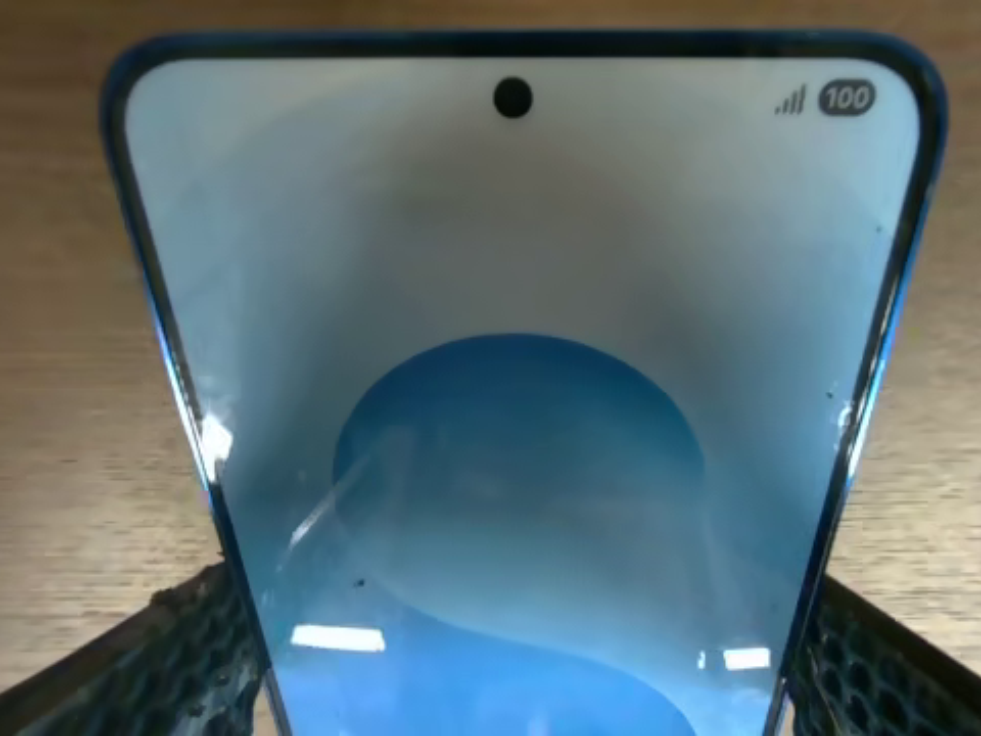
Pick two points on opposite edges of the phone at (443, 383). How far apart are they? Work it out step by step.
True size ≈ 7.7 cm
Edge pixels: (170, 383), (879, 383)
Size in pixels = 879 - 170 = 709 px
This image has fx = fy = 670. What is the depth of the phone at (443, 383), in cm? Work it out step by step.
Depth = focal length · true size / size in pixels = 670 · 7.7 / 709 = 7.3 cm
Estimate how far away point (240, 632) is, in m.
0.09
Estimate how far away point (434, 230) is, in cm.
6.5
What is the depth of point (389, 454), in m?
0.08
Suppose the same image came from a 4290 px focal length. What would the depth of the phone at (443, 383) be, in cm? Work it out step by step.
Depth = focal length · true size / size in pixels = 4290 · 7.7 / 709 = 46.6 cm
